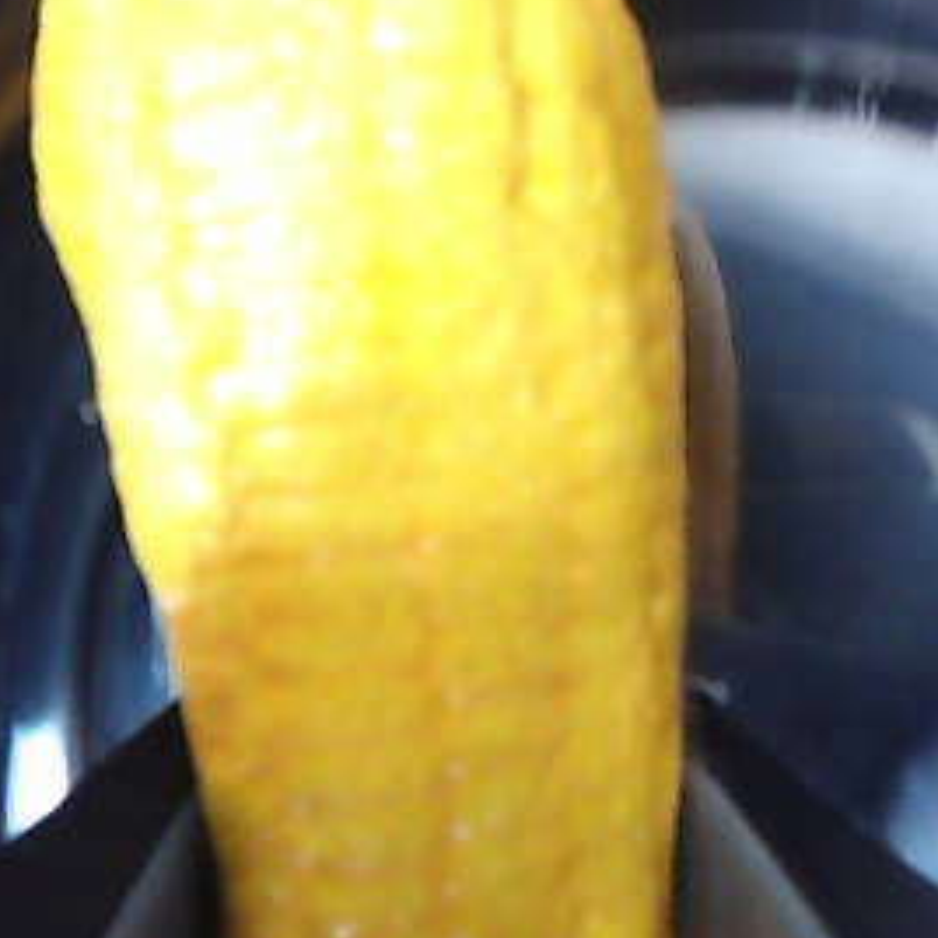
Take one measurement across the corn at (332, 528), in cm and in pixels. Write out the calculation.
Physical size ~ 3.6 cm
Edge pixels: (134, 556), (686, 481)
Size in the image = sqrt((686 - 134)**2 + (556 - 481)**2) = 557 px
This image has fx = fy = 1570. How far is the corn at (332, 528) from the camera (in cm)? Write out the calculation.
Depth = focal length * physical size / size in the image = 1570 * 3.6 / 557 = 10.1 cm
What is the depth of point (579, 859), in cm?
10.1
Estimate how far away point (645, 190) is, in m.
0.101
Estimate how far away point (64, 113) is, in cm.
9.4
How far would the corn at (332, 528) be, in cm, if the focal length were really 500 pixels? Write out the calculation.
Depth = focal length * physical size / size in the image = 500 * 3.6 / 557 = 3.2 cm
